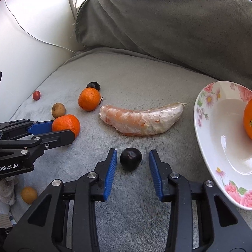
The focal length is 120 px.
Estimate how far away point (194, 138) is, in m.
0.127
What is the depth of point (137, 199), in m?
0.098
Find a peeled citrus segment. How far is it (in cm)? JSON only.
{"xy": [140, 120], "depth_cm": 12.5}
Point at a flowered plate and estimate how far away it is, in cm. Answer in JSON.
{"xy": [208, 124], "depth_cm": 11.4}
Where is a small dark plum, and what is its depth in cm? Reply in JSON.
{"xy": [131, 159], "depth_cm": 10.9}
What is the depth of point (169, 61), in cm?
23.1
